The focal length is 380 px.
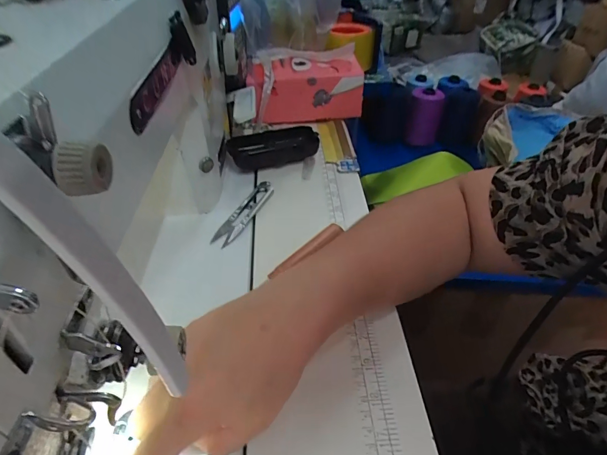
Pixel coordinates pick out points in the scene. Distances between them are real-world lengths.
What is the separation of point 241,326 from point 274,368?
0.100 ft

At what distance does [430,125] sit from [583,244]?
1.960ft

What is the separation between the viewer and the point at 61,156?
0.098 meters

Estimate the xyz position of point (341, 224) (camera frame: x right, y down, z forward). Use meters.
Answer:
(0.040, -0.003, 0.402)

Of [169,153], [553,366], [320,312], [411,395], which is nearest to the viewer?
[320,312]

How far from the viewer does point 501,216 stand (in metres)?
0.299

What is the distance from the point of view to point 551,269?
29.4 cm

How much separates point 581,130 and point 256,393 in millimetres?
298

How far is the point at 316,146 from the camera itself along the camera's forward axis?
0.478 m

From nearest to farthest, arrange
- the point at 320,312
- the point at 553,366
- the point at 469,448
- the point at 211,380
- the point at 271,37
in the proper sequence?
the point at 211,380, the point at 320,312, the point at 469,448, the point at 553,366, the point at 271,37

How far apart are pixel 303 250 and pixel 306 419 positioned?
0.148 metres

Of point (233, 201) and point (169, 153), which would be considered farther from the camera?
point (233, 201)

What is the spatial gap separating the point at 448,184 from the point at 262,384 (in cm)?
24.2

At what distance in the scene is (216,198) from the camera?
409mm

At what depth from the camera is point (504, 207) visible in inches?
11.76

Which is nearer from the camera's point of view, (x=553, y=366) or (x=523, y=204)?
(x=523, y=204)

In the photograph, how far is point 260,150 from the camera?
485 millimetres

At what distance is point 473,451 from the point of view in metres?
0.385

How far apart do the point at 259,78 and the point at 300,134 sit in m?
0.098

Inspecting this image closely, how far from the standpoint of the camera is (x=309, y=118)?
555mm

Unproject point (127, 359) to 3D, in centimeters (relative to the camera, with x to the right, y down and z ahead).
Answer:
(-7.2, 5.4, 15.6)

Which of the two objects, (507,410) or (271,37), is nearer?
(507,410)

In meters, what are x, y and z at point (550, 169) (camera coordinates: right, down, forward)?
(0.176, -0.042, 0.273)
